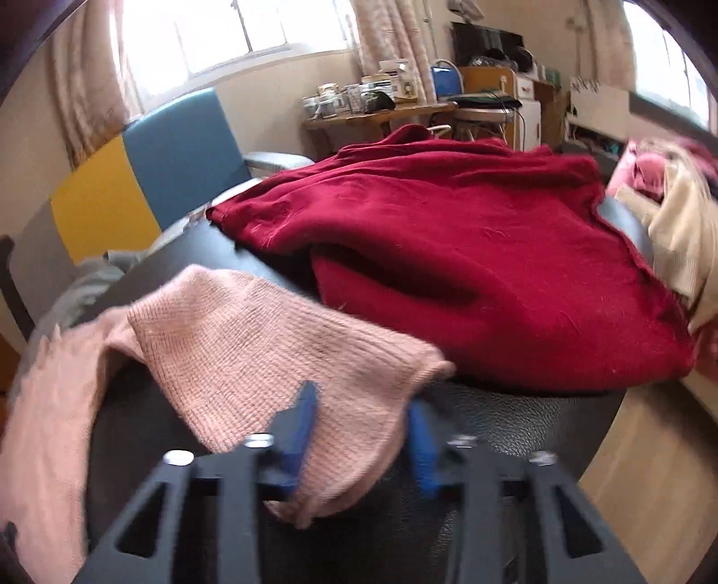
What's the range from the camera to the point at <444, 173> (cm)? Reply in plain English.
The distance from the camera to the point at <444, 173> is 25.2 cm.
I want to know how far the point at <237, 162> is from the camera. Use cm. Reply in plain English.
The depth at the point at <237, 162> is 82.8 cm.
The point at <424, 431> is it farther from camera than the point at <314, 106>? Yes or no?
no
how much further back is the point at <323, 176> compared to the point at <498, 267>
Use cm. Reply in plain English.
Along the optical axis, the point at <323, 176> is offset behind the point at <498, 267> by 12.2 cm.
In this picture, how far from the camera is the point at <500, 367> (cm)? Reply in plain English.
The distance from the camera to the point at <500, 367> is 11.8 cm.
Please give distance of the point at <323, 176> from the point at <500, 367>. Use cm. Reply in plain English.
The distance separating the point at <323, 176> and the point at <500, 367> is roughly 26.2 cm.
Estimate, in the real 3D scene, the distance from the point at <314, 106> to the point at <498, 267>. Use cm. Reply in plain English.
The Euclidean distance from the point at <314, 106> to the point at <498, 267> measures 129.2 cm.
